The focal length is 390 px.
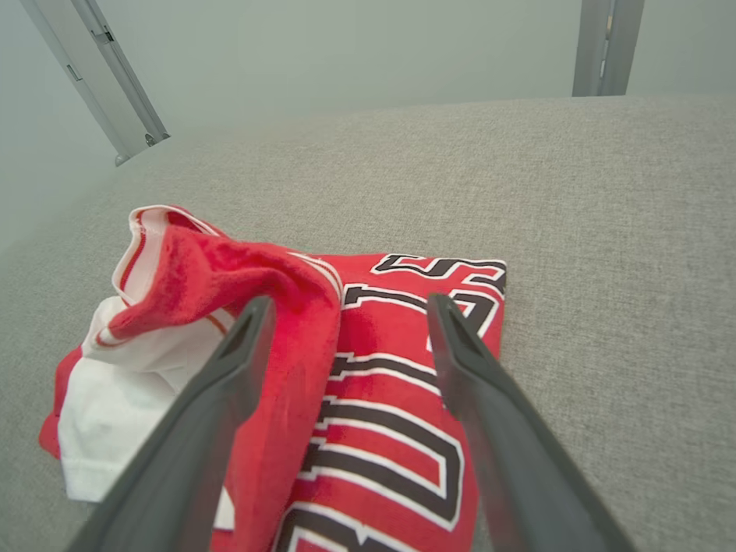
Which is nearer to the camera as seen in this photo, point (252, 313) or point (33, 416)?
point (252, 313)

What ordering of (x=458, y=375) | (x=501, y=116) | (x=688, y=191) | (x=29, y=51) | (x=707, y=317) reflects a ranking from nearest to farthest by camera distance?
(x=458, y=375)
(x=707, y=317)
(x=688, y=191)
(x=501, y=116)
(x=29, y=51)

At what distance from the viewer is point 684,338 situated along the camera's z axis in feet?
0.522

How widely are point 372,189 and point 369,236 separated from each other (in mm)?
55

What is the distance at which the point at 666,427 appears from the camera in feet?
0.458

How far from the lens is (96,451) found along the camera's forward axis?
0.167m

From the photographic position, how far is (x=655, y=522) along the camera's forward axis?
4.86 inches

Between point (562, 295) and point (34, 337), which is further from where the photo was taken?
point (34, 337)

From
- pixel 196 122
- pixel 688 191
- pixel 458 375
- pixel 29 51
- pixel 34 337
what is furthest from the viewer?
pixel 196 122

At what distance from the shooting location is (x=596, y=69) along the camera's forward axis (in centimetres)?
57.6

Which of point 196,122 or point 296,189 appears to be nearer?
point 296,189

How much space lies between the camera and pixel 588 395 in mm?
153

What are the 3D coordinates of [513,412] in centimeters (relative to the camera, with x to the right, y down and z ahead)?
(2.7, 2.5, 7.3)

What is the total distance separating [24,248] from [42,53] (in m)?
0.620

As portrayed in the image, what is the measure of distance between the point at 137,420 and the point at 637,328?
0.223 metres

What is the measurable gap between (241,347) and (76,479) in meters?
0.158

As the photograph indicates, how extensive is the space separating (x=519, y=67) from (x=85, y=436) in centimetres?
69.6

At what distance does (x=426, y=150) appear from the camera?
0.312 metres

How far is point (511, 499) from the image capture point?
0.062 m

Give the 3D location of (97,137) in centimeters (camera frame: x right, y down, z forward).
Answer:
(-65.0, -33.5, 86.3)

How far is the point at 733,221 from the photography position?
0.195 m

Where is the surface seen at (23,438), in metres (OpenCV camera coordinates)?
(-0.210, 0.100, 0.212)

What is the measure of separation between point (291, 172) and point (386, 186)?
99mm
